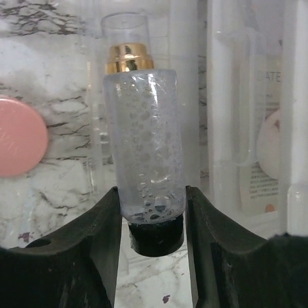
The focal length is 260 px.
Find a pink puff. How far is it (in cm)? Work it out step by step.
Location: (1, 136)
Edge pixels: (2, 98), (2, 176)
Span in the image = 176 - 98 = 78 px
Actual span ≈ 5.4 cm
Distance from the camera = focal length × actual span / span in the image = 260 × 5.4 / 78 = 18.0 cm
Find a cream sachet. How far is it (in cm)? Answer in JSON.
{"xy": [258, 191], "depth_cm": 18.9}
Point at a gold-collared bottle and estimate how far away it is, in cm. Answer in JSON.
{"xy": [125, 58], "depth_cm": 17.9}
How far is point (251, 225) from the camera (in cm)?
19.2
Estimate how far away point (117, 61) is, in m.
0.181
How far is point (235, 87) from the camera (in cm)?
17.2
